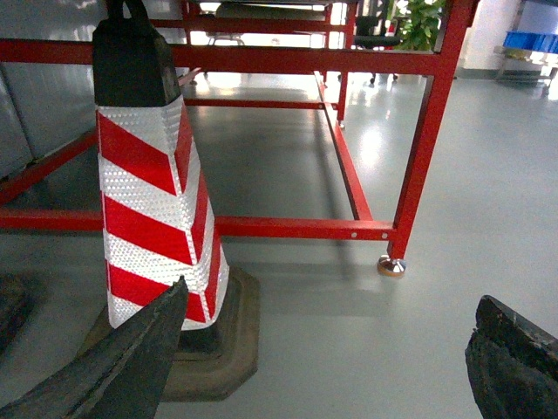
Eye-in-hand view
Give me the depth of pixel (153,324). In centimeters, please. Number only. 8.1
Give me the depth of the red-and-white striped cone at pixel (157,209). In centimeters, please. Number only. 55.7
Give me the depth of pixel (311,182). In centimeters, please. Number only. 143.3
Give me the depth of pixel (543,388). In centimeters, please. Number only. 7.1
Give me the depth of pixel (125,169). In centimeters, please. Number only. 52.8
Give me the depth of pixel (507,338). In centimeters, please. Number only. 8.3
